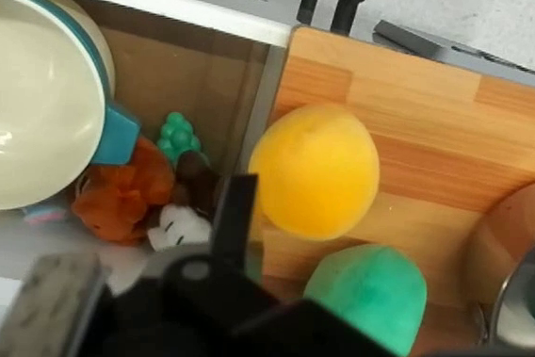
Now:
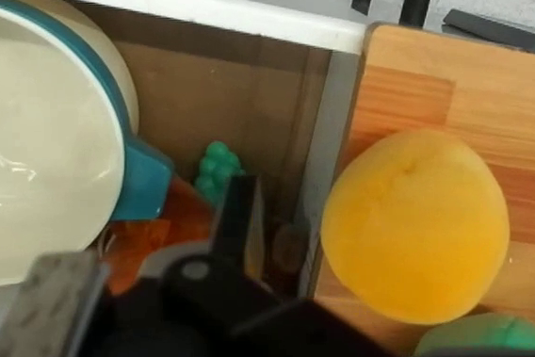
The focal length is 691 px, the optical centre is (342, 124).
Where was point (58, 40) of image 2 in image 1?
[64, 25]
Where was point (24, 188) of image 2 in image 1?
[22, 139]
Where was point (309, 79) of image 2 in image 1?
[251, 66]
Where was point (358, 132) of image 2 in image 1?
[280, 104]
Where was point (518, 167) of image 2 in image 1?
[396, 137]
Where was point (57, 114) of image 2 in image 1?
[51, 81]
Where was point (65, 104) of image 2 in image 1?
[58, 73]
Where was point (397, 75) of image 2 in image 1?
[310, 64]
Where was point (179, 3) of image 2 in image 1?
[155, 2]
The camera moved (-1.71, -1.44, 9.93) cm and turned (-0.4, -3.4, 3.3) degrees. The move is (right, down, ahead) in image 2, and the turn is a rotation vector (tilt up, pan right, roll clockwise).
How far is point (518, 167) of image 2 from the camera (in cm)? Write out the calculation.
In image 1: (396, 137)
Lens distortion: small
Without the rotation = (396, 137) rotated by (0.4, 3.4, -3.3) degrees = (438, 128)
Shift in x = 438 - 518 = -80 px
Pixels from centre = 438 - 342 = 96 px
Depth = (focal length * move right - pixels from centre * move ahead) / shift = (691 * (-1.71) - 96 * 9.93) / (-80) = (-1181.61 - 953.28) / (-80) = -2134.89 / (-80) = 26.7 cm
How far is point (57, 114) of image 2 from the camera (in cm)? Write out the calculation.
In image 1: (51, 81)
Lens distortion: small
Without the rotation = (51, 81) rotated by (0.4, 3.4, -3.3) degrees = (96, 92)
Shift in x = 96 - 57 = 39 px
Pixels from centre = 96 - 342 = -246 px
Depth = (focal length * move right - pixels from centre * move ahead) / shift = (691 * (-1.71) - (-246) * 9.93) / 39 = (-1181.61 - (-2442.78)) / 39 = 1261.17 / 39 = 32.3 cm
